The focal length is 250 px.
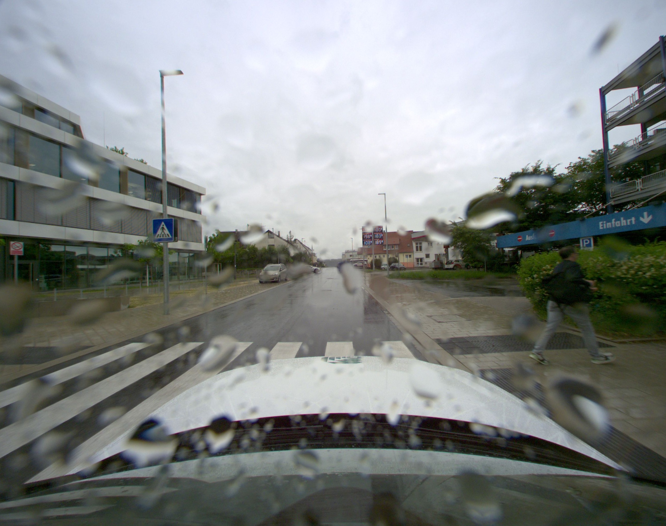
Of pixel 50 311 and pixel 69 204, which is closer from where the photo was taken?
pixel 50 311

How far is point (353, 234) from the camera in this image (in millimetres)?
43436

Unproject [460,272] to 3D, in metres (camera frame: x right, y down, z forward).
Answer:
(10.89, 0.93, 22.05)

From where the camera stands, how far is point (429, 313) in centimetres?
724

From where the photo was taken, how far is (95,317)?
27.0ft

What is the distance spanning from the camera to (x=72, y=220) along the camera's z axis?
2257 centimetres

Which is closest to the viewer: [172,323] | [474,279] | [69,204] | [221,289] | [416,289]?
[172,323]

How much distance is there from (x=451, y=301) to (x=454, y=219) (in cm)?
1785

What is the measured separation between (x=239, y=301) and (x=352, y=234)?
3390 centimetres

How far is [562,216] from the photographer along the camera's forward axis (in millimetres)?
21295

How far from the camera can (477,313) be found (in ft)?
22.3

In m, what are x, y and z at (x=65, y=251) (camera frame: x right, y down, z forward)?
(-24.68, -0.91, 22.58)

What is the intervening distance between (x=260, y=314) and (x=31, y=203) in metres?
26.3

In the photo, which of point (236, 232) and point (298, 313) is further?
point (236, 232)

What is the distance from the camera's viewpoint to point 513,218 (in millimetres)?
22443

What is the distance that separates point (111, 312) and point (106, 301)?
44cm

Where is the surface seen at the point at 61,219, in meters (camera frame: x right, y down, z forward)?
(-24.24, -3.62, 21.88)

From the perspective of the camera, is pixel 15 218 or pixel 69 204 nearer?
pixel 15 218

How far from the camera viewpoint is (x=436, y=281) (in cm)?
2198

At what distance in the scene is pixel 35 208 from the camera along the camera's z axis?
66.9 ft

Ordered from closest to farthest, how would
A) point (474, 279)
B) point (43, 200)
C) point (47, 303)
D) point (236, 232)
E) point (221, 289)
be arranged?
point (47, 303) < point (221, 289) < point (474, 279) < point (43, 200) < point (236, 232)

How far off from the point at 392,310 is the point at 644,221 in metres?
13.5

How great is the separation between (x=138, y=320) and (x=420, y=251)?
61.9 metres
